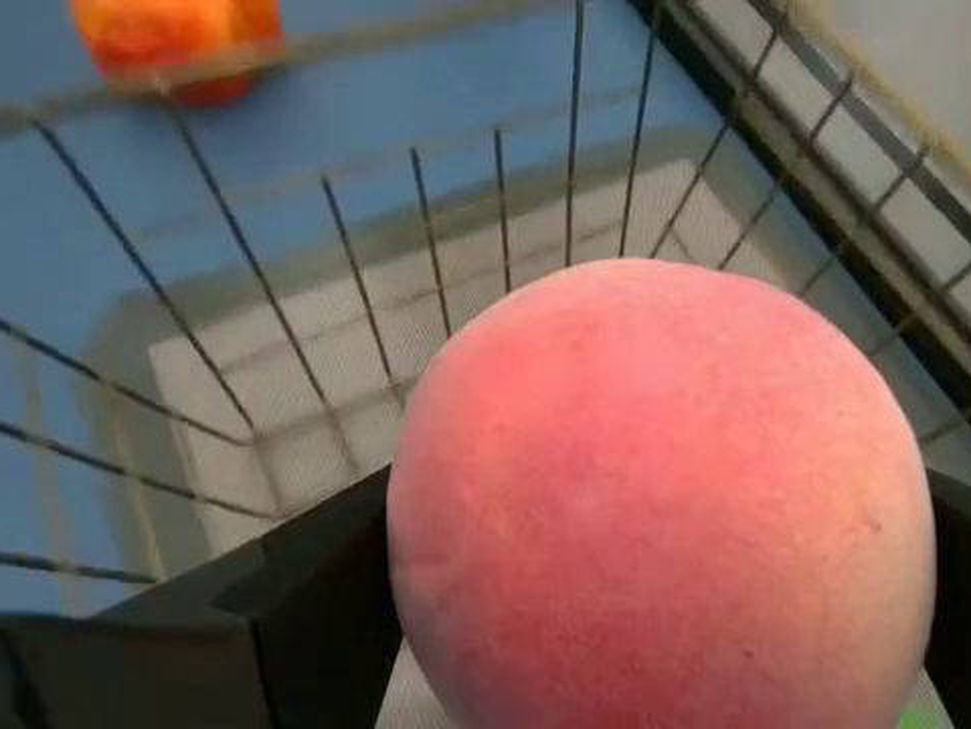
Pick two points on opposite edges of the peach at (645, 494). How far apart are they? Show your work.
True size ≈ 6.5 cm
Edge pixels: (387, 494), (931, 494)
Size in the image = 931 − 387 = 544 px
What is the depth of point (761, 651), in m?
0.067
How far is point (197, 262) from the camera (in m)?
0.252
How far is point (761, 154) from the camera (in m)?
0.313
